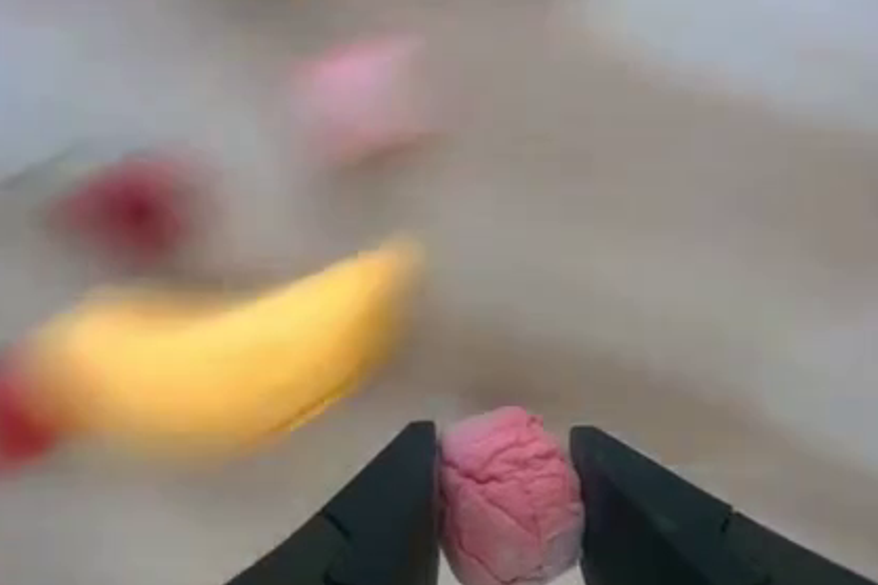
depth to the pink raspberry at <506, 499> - 4 inches
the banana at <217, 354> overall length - 4 inches
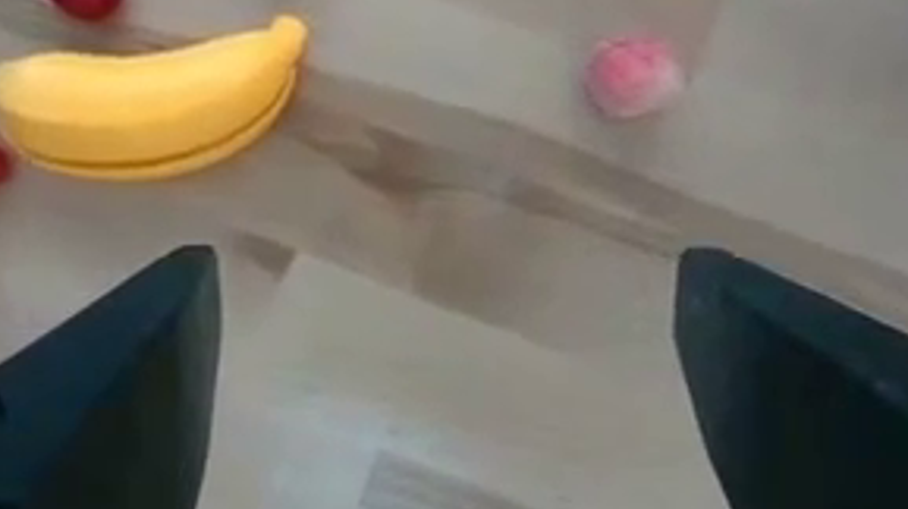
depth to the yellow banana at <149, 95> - 12 inches
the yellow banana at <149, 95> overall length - 3 inches
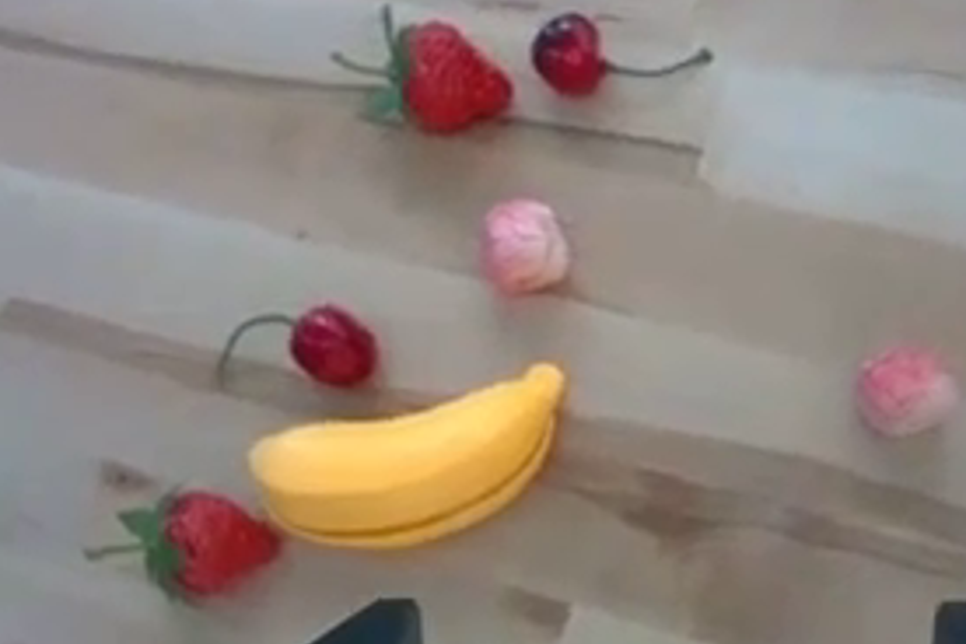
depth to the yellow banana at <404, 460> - 13 inches
